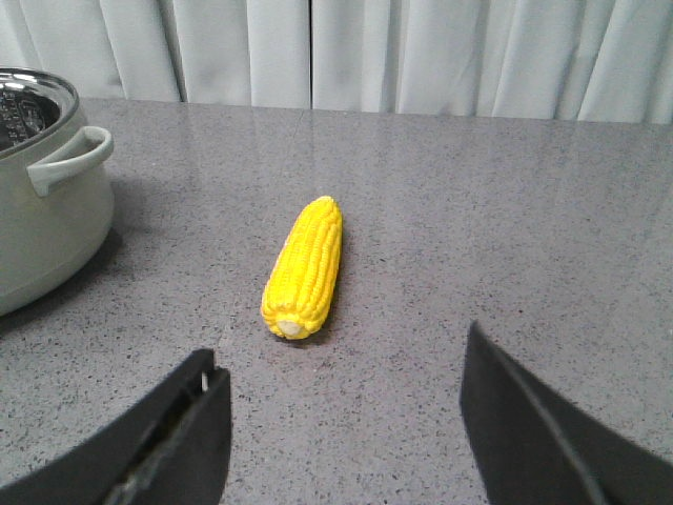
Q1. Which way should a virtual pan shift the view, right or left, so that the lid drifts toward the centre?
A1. left

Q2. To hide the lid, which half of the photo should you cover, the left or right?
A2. left

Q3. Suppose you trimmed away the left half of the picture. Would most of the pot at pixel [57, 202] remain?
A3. no

